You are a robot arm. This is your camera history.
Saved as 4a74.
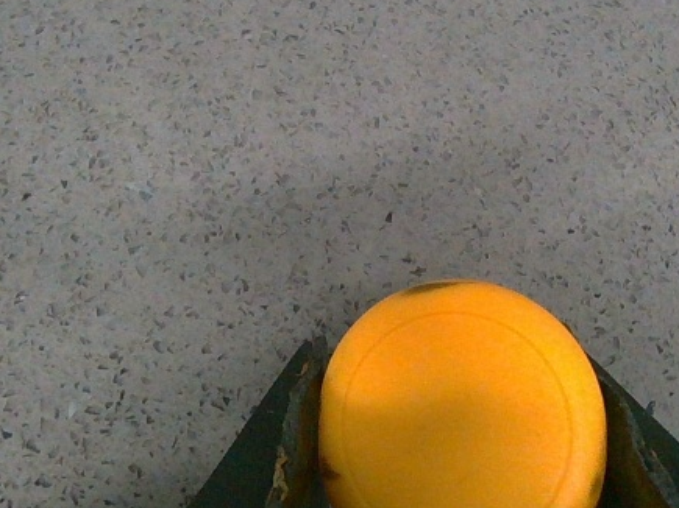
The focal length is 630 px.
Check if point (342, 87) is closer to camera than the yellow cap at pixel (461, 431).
nope
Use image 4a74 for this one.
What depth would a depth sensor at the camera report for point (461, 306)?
84 millimetres
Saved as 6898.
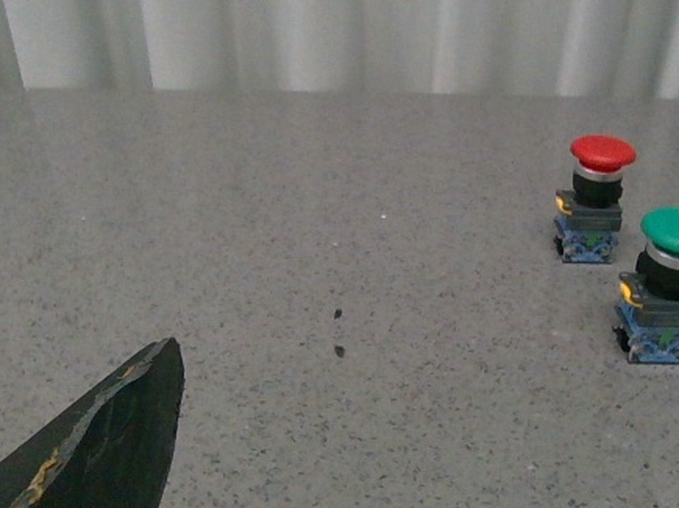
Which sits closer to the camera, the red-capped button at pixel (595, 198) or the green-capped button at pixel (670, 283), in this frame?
the green-capped button
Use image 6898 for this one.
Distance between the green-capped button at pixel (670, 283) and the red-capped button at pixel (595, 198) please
96 millimetres
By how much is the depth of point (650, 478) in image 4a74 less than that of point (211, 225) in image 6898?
381 millimetres
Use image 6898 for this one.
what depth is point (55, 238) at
439 millimetres
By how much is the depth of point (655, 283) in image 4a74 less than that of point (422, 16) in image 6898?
505 millimetres
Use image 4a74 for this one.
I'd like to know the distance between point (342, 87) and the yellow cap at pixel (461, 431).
120 millimetres
